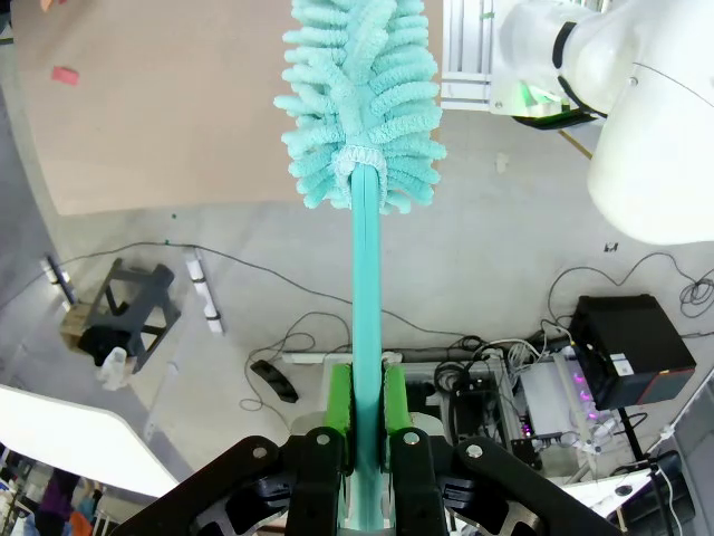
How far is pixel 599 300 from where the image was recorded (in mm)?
1665

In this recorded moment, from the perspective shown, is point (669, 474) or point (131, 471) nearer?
point (131, 471)

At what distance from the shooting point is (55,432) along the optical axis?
1.041 metres

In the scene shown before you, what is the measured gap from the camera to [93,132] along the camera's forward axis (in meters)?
0.452

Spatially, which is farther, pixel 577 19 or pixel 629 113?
pixel 577 19

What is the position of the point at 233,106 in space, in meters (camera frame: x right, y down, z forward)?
(-0.156, -0.203, 0.443)

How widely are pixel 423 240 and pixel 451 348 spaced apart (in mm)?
623

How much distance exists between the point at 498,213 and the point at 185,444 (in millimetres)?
2697

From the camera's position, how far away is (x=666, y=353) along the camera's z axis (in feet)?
4.572

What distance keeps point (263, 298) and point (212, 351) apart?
0.504 m

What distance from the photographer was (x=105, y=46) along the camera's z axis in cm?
38.1

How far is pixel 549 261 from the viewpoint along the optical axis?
157.7 cm

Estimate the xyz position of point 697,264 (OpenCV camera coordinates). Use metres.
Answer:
(1.709, -0.055, 1.558)

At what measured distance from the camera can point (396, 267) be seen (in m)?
1.619

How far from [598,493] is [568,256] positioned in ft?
3.280

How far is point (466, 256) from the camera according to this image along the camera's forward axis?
1.574 meters

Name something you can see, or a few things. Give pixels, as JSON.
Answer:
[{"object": "fluffy duster", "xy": [359, 101]}]

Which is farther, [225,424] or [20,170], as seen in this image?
[225,424]
